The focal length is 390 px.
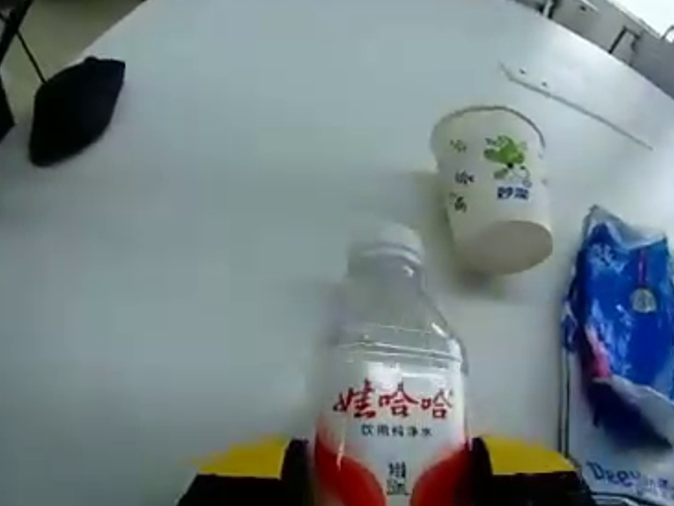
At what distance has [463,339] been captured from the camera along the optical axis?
0.588 ft

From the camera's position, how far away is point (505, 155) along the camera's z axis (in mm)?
181

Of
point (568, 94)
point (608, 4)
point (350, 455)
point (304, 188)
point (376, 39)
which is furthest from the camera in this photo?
point (608, 4)

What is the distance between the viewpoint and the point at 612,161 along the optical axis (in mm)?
352

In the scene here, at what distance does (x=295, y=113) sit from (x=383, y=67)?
0.413 feet

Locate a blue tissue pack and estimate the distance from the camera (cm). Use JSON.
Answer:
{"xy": [625, 321], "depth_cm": 17.9}

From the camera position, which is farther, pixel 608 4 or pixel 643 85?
pixel 608 4

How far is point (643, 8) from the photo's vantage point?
2187 millimetres

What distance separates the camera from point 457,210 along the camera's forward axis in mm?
185

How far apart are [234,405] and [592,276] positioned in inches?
8.05

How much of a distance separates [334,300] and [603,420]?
0.501ft

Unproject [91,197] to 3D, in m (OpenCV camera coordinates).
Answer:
(-0.136, -0.031, 0.182)

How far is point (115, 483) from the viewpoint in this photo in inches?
4.37

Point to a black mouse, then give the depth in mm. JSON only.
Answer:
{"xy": [78, 109], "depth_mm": 187}

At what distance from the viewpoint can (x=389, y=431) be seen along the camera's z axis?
0.302ft

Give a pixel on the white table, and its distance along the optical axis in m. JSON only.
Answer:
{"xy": [247, 109], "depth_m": 0.248}

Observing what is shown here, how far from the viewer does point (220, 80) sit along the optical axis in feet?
0.868

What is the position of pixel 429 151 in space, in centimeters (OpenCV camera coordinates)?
(6.4, -7.2, 26.2)

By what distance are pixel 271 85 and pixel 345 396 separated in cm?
24.3

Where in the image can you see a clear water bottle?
[389,326]

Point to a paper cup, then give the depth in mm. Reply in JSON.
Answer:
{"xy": [494, 186], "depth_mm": 174}

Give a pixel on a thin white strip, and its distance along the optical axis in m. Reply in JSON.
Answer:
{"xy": [579, 105], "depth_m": 0.420}

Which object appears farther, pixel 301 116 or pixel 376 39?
pixel 376 39
